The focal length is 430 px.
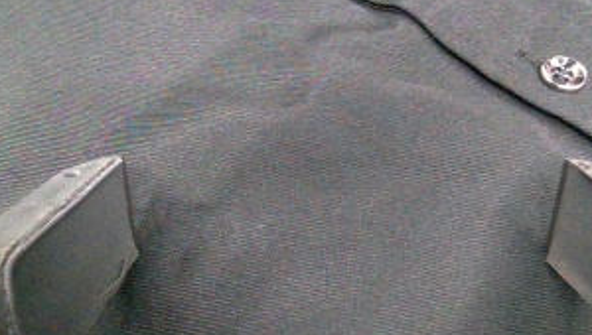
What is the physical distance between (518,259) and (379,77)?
54mm

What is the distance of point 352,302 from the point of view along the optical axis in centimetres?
9.0

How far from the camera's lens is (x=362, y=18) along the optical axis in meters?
0.119

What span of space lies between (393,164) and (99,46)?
0.086 metres

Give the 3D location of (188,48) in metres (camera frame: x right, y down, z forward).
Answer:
(-0.030, -0.033, 0.117)

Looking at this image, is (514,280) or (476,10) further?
(476,10)

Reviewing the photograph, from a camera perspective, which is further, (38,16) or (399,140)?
(38,16)

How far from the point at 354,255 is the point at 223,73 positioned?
0.058 m

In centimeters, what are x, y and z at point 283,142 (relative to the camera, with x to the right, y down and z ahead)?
(-0.3, -0.6, 10.4)

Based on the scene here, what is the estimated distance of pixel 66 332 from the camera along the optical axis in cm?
6.4

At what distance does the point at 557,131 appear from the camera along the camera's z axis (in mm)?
104

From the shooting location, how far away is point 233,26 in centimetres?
12.0

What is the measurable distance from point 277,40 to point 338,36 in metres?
0.017

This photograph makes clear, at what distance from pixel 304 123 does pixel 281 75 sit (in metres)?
0.016

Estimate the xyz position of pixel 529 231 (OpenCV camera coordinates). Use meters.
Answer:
(0.052, 0.014, 0.095)

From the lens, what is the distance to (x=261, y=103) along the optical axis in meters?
0.109

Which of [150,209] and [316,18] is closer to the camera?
[150,209]

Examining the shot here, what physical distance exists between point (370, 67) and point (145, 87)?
0.195ft

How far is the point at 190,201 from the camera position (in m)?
0.099

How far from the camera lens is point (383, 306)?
0.089 metres

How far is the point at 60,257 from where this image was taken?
0.206 feet
